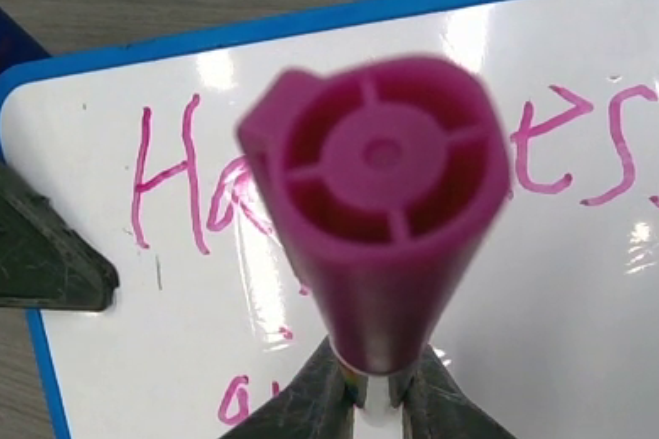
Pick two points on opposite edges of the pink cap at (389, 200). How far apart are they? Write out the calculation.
Actual size ≈ 2.0 cm
Endpoints: (285, 245), (504, 151)
Apparent size = sqrt((504 - 285)^2 + (245 - 151)^2) = 238 px
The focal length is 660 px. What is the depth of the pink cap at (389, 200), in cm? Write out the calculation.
Depth = focal length * actual size / apparent size = 660 * 2.0 / 238 = 5.5 cm
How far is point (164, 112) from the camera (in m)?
0.189
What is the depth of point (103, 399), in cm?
22.1
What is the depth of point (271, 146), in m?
0.054
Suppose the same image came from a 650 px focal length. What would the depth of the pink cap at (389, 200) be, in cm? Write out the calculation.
Depth = focal length * actual size / apparent size = 650 * 2.0 / 238 = 5.5 cm
